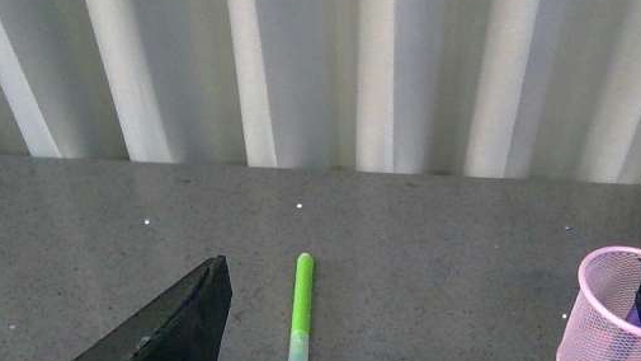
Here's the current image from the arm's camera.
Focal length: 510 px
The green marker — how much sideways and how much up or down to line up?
left by 80mm, then down by 261mm
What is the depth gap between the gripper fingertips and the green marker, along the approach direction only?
234mm
